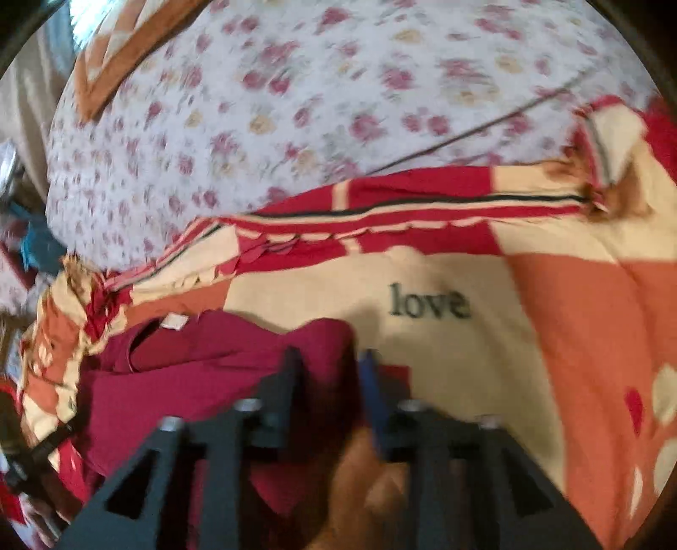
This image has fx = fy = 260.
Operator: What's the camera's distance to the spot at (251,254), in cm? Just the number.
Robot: 26.3
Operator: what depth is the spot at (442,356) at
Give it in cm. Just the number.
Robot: 13.2
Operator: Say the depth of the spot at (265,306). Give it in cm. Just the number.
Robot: 21.7
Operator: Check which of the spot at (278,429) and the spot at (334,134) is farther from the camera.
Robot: spot at (334,134)
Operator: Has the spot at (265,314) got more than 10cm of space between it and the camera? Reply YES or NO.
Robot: YES
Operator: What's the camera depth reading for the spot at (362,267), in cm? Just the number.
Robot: 19.8
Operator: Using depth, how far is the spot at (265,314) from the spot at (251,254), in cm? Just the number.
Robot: 8.2
